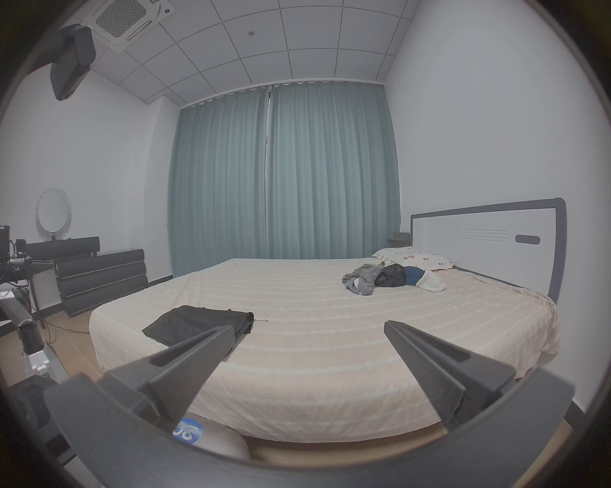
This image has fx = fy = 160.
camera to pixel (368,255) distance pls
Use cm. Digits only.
201.4
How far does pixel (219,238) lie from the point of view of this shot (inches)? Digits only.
81.5
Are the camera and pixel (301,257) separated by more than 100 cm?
yes
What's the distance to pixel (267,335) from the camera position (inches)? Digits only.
17.4
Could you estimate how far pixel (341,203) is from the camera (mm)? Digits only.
1935
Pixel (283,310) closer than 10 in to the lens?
no
